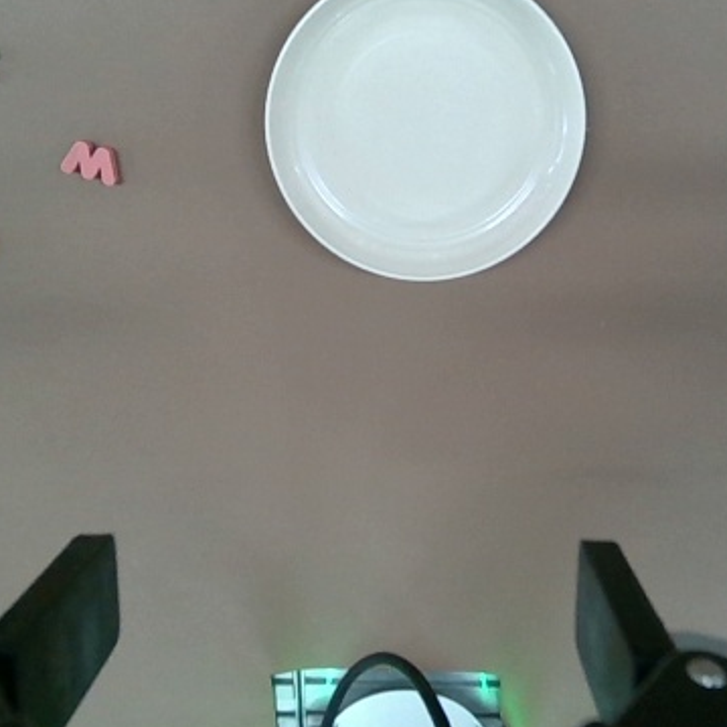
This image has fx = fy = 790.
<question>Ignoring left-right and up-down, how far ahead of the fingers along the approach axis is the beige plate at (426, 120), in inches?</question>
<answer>14.0 in</answer>
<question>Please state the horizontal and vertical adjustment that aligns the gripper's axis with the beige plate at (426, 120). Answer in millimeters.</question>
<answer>right: 27 mm, then up: 117 mm</answer>
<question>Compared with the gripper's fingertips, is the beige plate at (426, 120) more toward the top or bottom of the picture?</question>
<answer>top</answer>
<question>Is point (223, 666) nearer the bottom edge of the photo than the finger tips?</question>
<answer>yes</answer>
